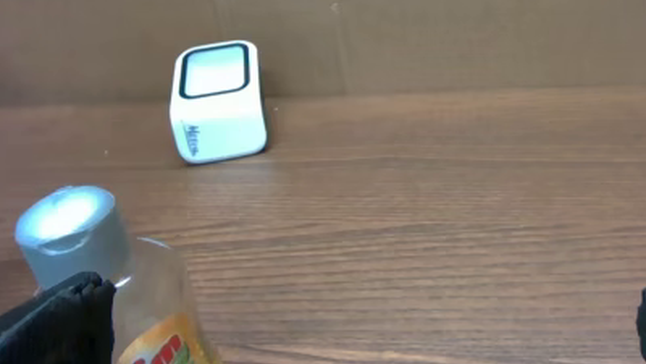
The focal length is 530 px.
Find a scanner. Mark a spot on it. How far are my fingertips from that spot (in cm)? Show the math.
Where the fingertips would meet: at (388, 302), depth ≈ 9.5 cm
Scanner: at (220, 99), depth ≈ 52.2 cm
Ahead = object depth − fingertip depth = 52.2 − 9.5 = 42.7 cm
Right of the fingertips ≈ -16.8 cm
Down from the fingertips ≈ -4.5 cm
Distance = √(ahead² + right² + down²) = √(42.7² + (-16.8)² + (-4.5)²) = 46.1 cm
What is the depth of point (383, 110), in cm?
60.5
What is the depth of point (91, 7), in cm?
66.8
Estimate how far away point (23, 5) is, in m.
0.69
